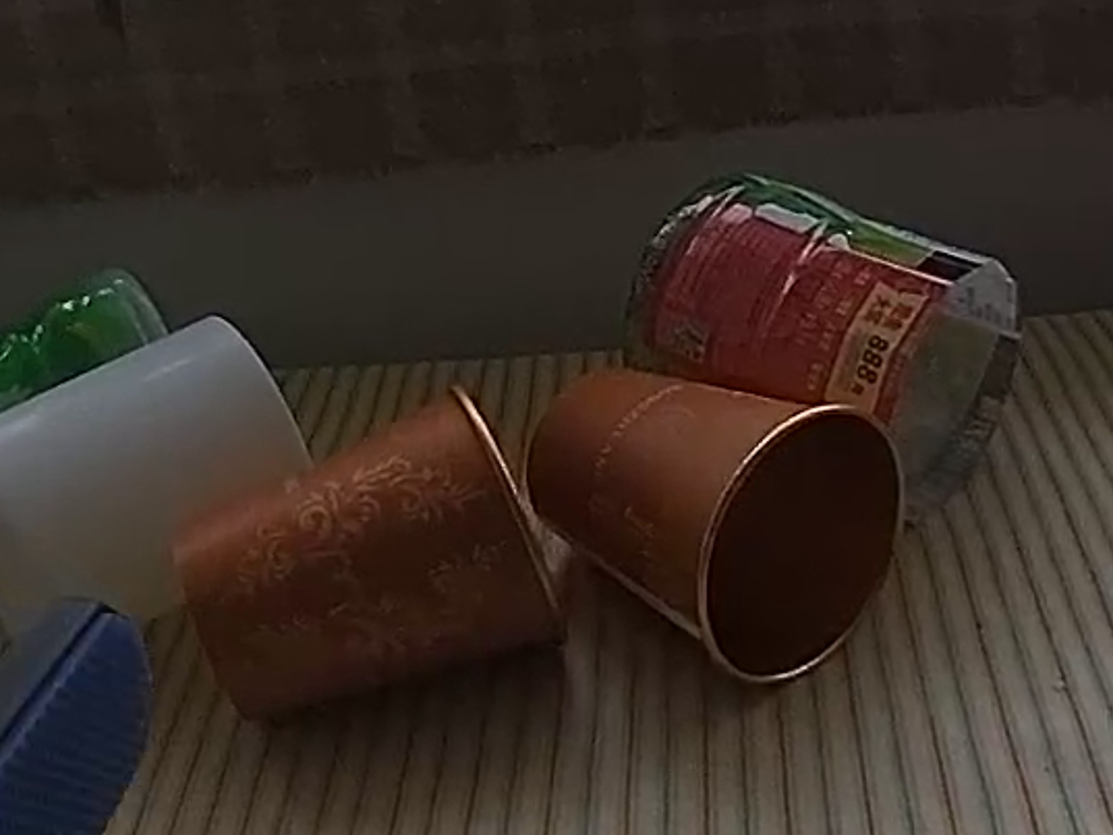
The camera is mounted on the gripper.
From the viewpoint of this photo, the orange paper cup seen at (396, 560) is two hundred eighty-nine millimetres away.
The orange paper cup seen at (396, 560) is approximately fifty-six millimetres in width.
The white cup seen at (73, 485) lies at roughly three hundred four millimetres from the camera.
